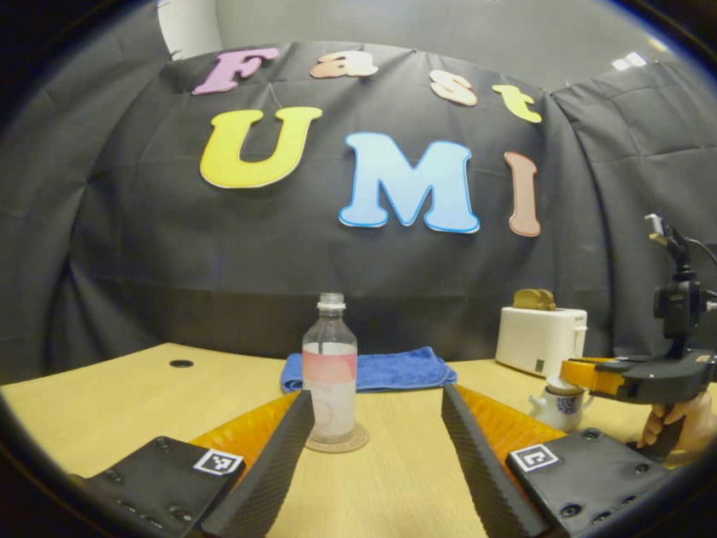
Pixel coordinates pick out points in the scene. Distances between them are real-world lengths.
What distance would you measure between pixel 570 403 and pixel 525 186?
756 millimetres

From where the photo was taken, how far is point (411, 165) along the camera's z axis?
67.7 cm

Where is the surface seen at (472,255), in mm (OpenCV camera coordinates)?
(300, -40, 672)

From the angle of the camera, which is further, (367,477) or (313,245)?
(313,245)

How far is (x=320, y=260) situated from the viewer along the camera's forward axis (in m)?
0.631

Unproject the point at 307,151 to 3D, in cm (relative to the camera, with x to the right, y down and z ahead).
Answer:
(-13.9, -35.6, 65.5)

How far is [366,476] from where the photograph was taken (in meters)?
0.205

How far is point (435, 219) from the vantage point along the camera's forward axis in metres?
0.663

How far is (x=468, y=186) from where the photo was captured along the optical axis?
2.265ft

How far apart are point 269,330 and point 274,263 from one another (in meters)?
0.184

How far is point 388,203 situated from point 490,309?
422 mm

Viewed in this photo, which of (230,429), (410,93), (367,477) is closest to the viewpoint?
(230,429)

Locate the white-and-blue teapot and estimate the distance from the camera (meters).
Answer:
[558,406], 0.226 meters

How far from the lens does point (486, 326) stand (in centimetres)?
66.5

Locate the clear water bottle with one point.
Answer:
(330, 369)

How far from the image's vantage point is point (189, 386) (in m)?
0.380

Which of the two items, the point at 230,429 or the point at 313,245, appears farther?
the point at 313,245

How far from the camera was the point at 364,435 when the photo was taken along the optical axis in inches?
11.60

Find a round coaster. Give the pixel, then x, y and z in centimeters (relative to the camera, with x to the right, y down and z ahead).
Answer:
(348, 444), at (-1.6, 24.5, 26.9)

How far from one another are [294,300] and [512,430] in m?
0.579
